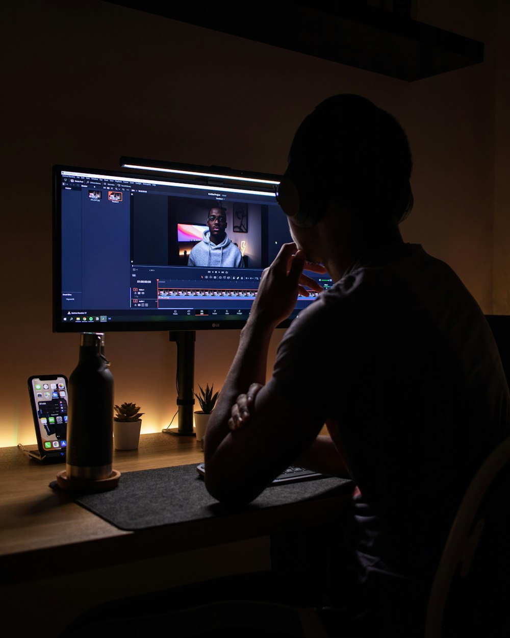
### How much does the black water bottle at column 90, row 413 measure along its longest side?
0.8 ft

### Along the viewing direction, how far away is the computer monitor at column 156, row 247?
6.7 ft

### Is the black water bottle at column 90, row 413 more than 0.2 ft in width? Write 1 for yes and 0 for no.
1

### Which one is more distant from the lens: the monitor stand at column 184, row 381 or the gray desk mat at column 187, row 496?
the monitor stand

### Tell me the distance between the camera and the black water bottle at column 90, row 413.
5.2 ft

